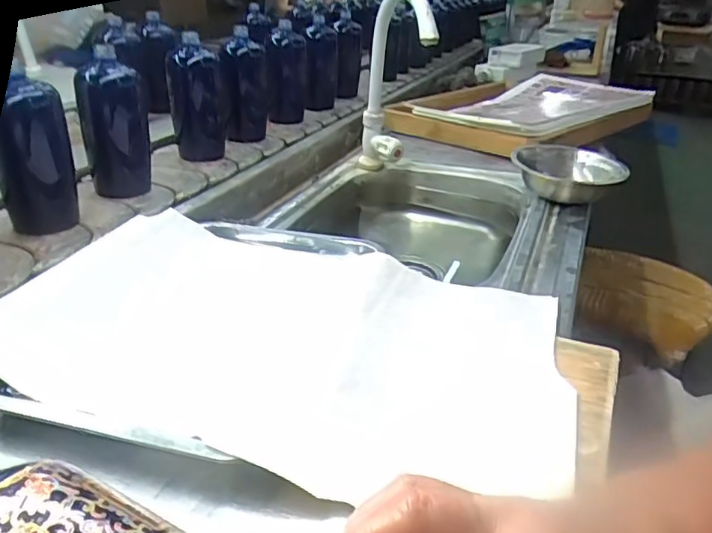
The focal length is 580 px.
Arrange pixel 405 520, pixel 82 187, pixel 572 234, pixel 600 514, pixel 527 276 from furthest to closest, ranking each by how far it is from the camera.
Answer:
pixel 82 187 → pixel 572 234 → pixel 527 276 → pixel 600 514 → pixel 405 520

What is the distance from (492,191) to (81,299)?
2.138ft

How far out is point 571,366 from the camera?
489mm

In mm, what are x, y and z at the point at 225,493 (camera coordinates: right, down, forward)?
(-89, 156, 394)

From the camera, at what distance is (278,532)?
0.393 metres

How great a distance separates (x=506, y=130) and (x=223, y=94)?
1.685ft

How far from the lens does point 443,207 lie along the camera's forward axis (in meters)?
1.042

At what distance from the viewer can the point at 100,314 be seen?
0.619 m

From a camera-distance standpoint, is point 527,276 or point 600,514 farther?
point 527,276

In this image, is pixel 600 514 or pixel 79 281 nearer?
pixel 600 514

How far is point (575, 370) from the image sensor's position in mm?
483

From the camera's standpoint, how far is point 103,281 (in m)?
0.634

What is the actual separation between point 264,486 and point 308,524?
0.134 feet

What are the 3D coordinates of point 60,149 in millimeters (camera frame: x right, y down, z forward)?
(-351, -139, 683)

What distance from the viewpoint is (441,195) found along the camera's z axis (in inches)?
40.30

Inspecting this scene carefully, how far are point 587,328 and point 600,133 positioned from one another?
41.6 centimetres

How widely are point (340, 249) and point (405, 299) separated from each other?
0.391 ft

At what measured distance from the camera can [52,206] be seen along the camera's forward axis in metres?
0.710

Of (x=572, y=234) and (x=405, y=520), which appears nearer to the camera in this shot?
(x=405, y=520)

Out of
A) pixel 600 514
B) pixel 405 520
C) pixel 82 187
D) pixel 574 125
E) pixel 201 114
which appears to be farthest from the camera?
pixel 574 125

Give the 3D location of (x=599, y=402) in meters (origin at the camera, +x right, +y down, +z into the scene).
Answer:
(0.190, 0.106, 0.448)

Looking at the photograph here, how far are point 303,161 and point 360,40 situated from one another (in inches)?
22.82

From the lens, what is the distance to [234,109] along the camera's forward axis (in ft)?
3.498
